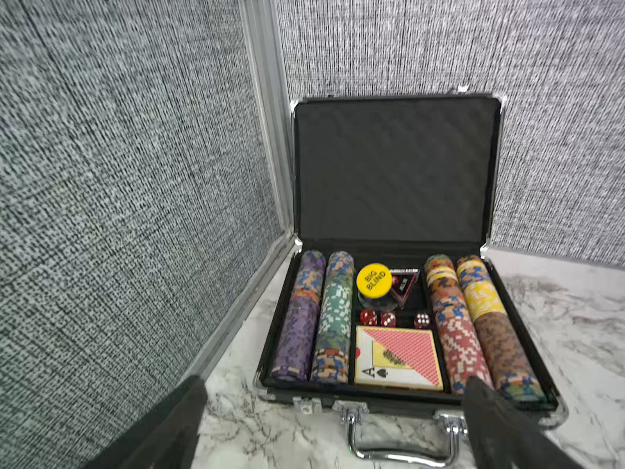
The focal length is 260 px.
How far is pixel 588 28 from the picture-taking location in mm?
299

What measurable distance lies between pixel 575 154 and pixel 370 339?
39.4 cm

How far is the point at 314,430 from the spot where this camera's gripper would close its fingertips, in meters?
0.216

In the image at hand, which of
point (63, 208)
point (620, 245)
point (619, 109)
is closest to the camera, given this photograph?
point (63, 208)

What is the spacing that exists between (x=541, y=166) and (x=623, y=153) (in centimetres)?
9.0

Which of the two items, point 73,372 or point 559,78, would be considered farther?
point 559,78

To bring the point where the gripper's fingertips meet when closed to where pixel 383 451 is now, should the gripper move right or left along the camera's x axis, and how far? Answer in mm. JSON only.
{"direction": "right", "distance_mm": 61}

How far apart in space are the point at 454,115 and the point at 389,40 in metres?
0.139

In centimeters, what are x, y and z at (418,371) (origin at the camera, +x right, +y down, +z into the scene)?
(11.3, 13.7, 27.3)

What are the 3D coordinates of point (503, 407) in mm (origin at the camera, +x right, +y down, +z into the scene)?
(55, 46, 72)

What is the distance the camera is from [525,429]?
0.065 metres

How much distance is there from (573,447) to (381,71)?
471 mm

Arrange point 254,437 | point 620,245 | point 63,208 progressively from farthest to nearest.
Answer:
point 620,245 → point 254,437 → point 63,208

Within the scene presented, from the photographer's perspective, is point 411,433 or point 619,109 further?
point 619,109

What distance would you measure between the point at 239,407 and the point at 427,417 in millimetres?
194

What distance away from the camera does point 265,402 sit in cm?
28.7

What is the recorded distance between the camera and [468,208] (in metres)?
0.382

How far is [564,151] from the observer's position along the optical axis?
0.370 m

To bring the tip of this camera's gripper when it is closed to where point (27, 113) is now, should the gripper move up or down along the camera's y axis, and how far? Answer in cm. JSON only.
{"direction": "up", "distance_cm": 13.6}

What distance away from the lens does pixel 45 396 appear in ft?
0.786

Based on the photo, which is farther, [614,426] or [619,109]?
[619,109]

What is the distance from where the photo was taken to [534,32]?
318 millimetres

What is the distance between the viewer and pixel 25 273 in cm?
21.8

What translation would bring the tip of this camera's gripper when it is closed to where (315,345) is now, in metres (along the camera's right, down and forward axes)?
(-0.001, 0.072, 0.217)

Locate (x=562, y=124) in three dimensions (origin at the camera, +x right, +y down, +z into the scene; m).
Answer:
(0.353, -0.146, 0.355)

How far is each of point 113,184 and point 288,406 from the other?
0.276 m

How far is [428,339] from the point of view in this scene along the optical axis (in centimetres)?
30.0
